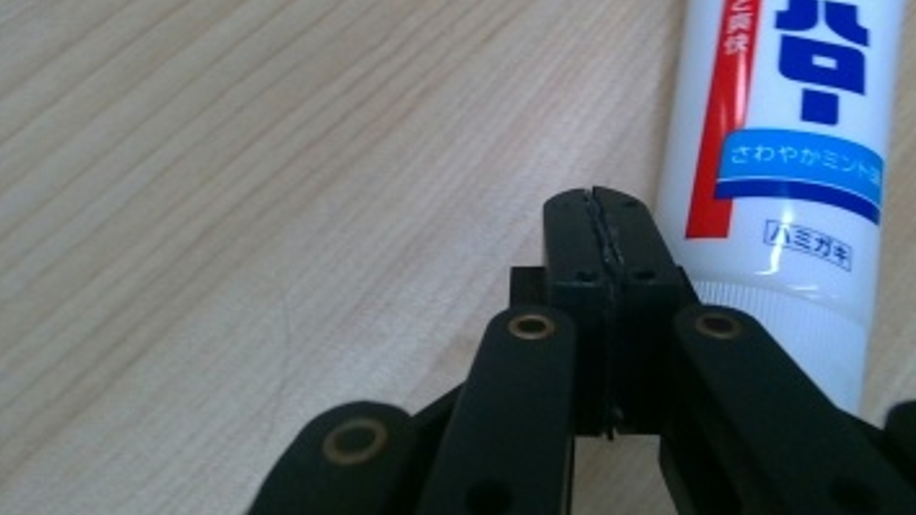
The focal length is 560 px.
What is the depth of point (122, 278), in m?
0.124
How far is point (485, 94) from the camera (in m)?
0.139
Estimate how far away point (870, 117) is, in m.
0.112
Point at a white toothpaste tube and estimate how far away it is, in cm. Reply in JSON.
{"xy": [772, 182], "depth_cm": 10.9}
